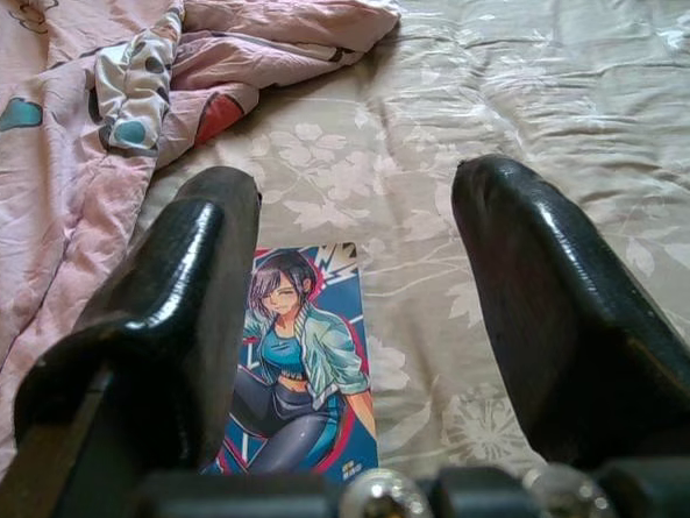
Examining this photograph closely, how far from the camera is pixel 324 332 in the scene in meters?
0.318

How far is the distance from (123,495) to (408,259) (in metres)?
0.323

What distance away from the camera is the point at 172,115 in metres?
0.438

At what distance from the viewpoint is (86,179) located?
37.5 centimetres

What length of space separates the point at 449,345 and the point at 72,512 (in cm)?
29.2

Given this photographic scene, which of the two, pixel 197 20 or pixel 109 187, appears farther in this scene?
pixel 197 20

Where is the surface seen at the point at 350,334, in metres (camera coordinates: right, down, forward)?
(0.003, 0.051, 0.315)

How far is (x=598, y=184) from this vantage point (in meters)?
0.434

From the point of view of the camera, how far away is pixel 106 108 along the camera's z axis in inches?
16.77

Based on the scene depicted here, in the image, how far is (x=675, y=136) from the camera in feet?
1.590

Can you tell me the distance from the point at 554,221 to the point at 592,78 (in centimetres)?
60.7

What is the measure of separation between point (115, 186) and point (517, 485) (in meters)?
0.394

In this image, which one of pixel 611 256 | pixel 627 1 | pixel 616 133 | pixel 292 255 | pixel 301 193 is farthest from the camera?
pixel 627 1

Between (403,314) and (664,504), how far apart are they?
293 millimetres

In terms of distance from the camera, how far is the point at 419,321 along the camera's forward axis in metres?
0.336

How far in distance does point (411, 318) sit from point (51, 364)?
11.55 inches

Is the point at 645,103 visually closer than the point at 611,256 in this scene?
No

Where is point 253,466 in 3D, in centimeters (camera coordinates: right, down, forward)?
(-5.1, 11.5, 26.3)

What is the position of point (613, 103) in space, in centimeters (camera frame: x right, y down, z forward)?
(31.2, -18.1, 52.8)

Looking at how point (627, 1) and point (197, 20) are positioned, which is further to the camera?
point (627, 1)

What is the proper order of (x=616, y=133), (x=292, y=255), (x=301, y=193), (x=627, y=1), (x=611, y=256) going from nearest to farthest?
(x=611, y=256) < (x=292, y=255) < (x=301, y=193) < (x=616, y=133) < (x=627, y=1)

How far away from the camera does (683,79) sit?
0.562 metres

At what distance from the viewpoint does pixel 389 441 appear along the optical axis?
28.4 cm
